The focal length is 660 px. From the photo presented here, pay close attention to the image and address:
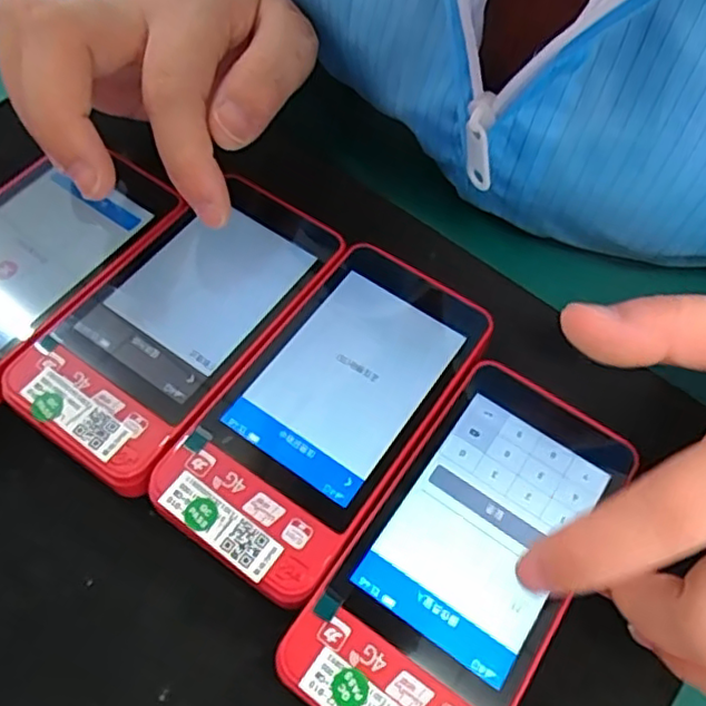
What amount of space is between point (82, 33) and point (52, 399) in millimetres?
112

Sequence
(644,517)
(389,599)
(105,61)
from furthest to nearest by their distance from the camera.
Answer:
(105,61) > (389,599) > (644,517)

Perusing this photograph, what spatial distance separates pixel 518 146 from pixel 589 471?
0.358ft

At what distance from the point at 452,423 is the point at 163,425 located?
0.303 ft

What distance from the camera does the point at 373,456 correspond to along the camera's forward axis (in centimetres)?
20.7

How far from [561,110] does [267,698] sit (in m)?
0.199

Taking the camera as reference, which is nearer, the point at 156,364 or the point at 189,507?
the point at 189,507

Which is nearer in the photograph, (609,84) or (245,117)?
(609,84)

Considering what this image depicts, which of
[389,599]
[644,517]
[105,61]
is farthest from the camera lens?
[105,61]

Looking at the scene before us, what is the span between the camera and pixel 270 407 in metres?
0.215

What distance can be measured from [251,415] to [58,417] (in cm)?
6.0

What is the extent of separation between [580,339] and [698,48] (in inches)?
3.35

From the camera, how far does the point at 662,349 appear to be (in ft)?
0.599

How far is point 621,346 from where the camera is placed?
0.183 m

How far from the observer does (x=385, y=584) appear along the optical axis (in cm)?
18.9

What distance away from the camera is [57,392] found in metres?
0.212

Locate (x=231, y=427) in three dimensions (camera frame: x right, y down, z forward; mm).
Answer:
(-39, 24, 209)

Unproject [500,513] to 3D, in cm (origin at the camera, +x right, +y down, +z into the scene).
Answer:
(4.5, 4.9, 19.9)

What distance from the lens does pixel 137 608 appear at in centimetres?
20.1

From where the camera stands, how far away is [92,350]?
22.1cm

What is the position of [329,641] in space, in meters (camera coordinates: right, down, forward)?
(-0.006, 0.079, 0.179)

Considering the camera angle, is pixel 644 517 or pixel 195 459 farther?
pixel 195 459

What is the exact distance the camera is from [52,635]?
198 millimetres
